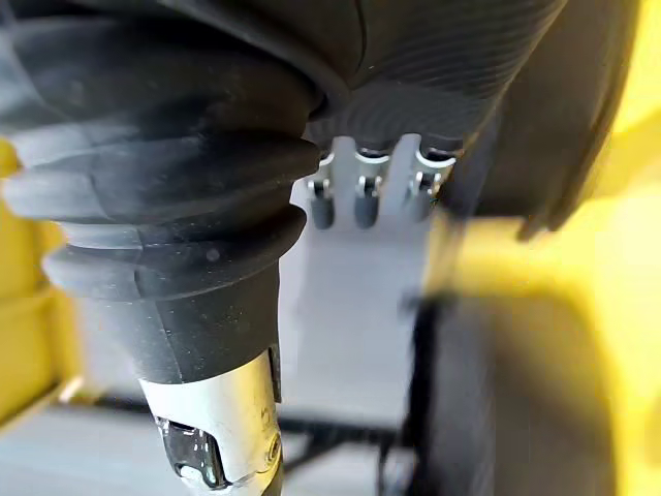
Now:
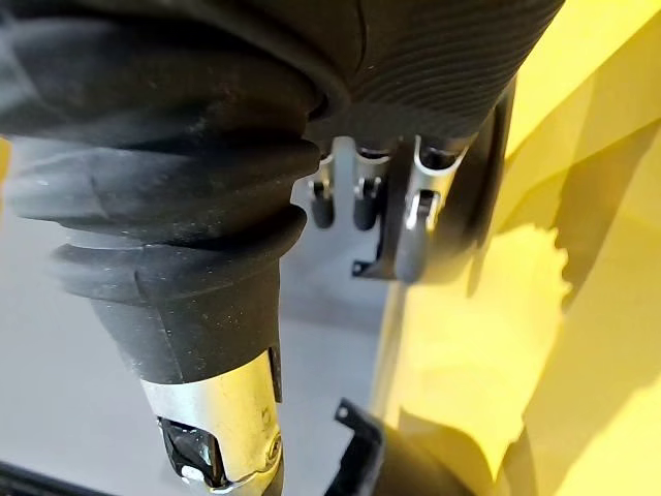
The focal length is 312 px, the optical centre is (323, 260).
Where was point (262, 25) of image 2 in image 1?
on the gripper
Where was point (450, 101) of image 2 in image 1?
on the gripper
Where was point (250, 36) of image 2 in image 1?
on the gripper
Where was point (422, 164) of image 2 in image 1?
on the gripper
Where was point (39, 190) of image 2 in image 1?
on the gripper
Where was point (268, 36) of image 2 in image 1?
on the gripper
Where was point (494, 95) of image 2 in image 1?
on the gripper
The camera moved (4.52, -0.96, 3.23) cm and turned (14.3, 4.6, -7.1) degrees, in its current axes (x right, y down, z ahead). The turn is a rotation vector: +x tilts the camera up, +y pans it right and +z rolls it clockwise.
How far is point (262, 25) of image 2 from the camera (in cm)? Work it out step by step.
Same point in image 1: it moves with the camera, so can't triangulate
Estimated depth ≈ 4.1 cm
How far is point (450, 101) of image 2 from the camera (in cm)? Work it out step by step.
Same point in image 1: it moves with the camera, so can't triangulate
Estimated depth ≈ 6.9 cm
